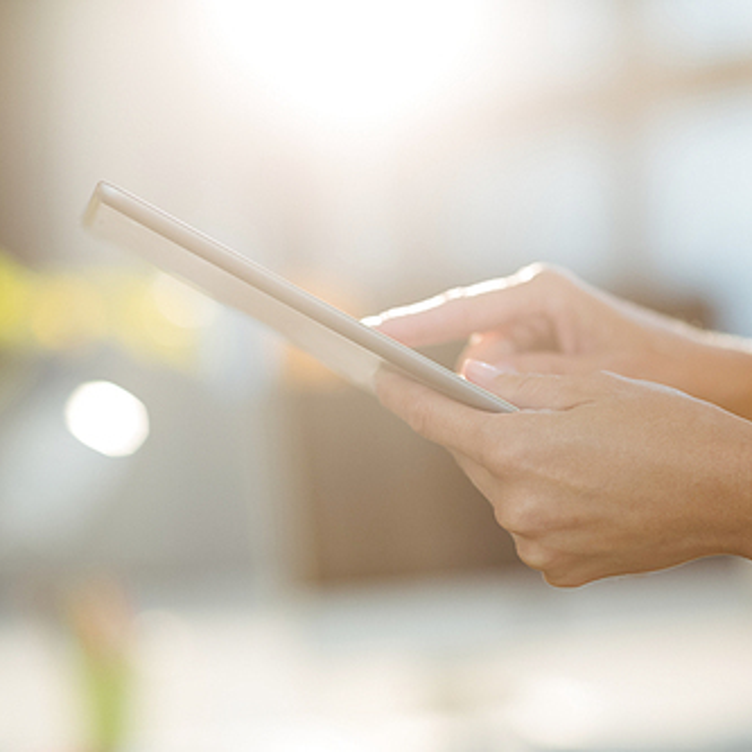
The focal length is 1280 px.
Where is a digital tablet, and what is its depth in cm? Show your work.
Position in the image: (267, 296)
Endpoints: (91, 202), (516, 409)
Size in pixels = sqrt((516 - 91)**2 + (409 - 202)**2) = 473 px
True size ~ 19.0 cm
Depth = focal length * true size / size in pixels = 1280 * 19.0 / 473 = 51.4 cm
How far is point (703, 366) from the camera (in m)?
0.68
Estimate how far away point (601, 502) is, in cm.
55.0
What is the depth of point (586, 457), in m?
0.54
